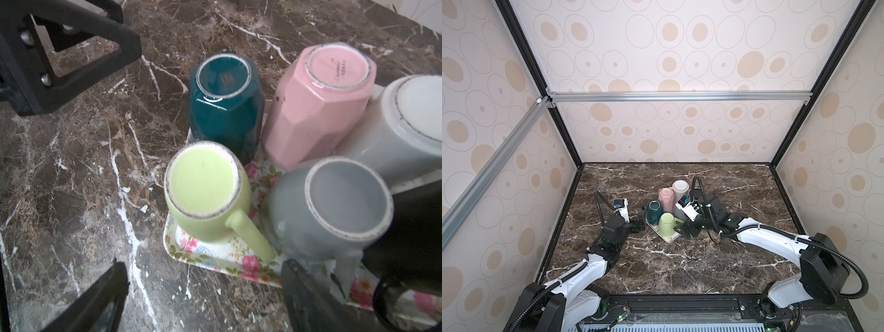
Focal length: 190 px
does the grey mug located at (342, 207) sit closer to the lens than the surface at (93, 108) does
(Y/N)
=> Y
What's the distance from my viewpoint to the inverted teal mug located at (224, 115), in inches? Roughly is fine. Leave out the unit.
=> 6
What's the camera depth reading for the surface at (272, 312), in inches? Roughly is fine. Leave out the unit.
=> 8
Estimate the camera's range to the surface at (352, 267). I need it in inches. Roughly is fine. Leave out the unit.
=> 6
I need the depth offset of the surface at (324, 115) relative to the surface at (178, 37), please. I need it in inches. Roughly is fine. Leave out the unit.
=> -8
